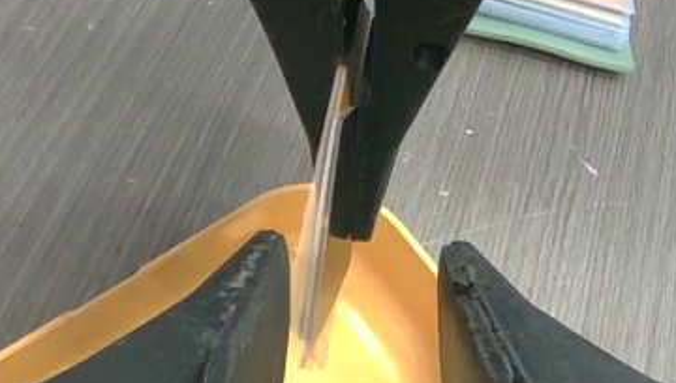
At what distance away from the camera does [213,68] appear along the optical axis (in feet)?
1.16

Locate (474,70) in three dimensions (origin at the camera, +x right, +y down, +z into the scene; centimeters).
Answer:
(6.4, -5.7, 37.8)

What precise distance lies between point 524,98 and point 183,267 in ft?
0.60

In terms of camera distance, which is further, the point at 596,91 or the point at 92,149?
the point at 596,91

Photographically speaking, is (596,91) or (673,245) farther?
(596,91)

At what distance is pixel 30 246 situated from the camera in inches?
12.06

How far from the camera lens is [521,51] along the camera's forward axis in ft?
1.27

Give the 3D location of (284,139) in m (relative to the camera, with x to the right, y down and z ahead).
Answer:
(-0.022, -0.022, 0.344)

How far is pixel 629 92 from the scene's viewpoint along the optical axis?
387 millimetres

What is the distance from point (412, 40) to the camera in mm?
168

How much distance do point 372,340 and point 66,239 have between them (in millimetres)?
121

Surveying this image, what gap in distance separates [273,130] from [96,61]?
0.08 meters

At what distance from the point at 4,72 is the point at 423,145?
178mm

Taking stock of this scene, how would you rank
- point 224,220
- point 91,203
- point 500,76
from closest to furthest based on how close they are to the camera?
point 224,220 → point 91,203 → point 500,76

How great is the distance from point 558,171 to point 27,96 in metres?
0.23

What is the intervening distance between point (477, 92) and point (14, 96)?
0.20 meters

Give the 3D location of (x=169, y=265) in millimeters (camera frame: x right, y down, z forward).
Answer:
(-55, 24, 272)

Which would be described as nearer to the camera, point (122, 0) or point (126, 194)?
point (126, 194)

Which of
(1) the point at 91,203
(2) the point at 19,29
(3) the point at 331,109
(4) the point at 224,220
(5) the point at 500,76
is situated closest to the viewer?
(3) the point at 331,109

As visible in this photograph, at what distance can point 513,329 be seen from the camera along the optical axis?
0.10 meters

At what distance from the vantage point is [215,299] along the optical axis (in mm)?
112

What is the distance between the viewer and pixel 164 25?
14.19 inches

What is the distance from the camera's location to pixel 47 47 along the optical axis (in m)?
0.35
